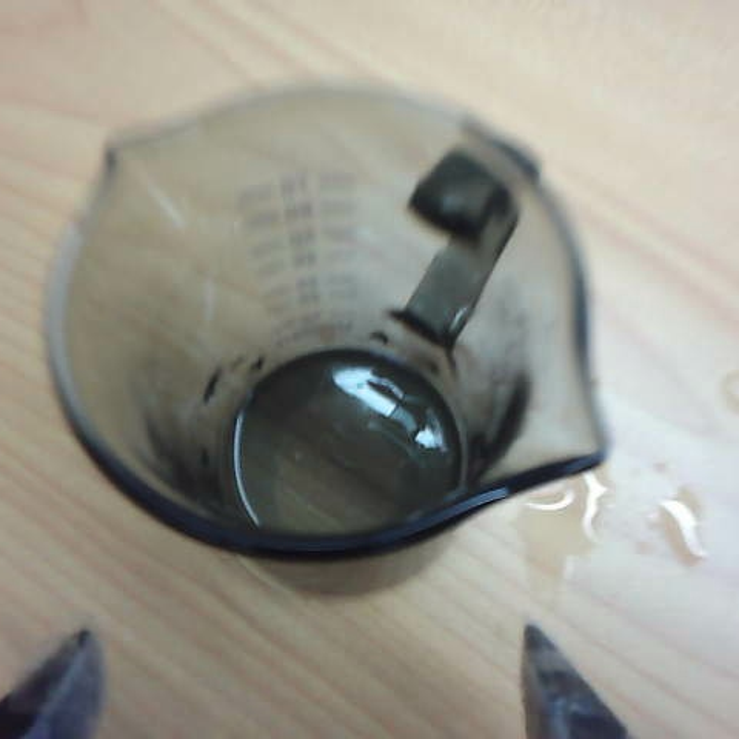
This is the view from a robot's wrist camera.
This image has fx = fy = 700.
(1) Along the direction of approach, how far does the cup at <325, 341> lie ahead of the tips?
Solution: 6.0 cm
